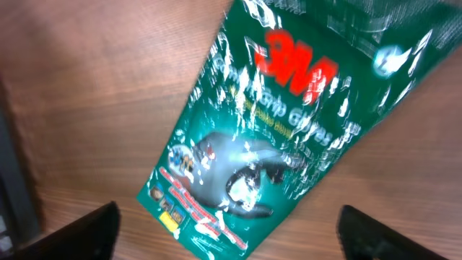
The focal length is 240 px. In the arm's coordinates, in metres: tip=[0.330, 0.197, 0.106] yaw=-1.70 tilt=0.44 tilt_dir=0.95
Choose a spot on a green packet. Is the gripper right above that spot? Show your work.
Green packet: at (316, 63)
Where the gripper would land: (278, 145)
Offset right in the picture ≈ 0.023 m
Offset up in the picture ≈ 0.063 m
Picture right, in the arm's axes = (cos(yaw), sin(yaw)) = (cos(-1.70), sin(-1.70)) = (-0.129, -0.992)
Picture up, in the arm's axes = (-sin(yaw), cos(yaw)) = (0.992, -0.129)
Move = offset right * picture right + offset up * picture up = 0.023 * (-0.129, -0.992) + 0.063 * (0.992, -0.129) = (0.060, -0.031) m
Goal = tip + move = (0.330, 0.197) + (0.060, -0.031) = (0.390, 0.166) m
Distance to move = sqrt(0.060^2 + (-0.031)^2) = 0.068 m
Lined up (within 0.02 m)? 0.068 >= 0.02, so no
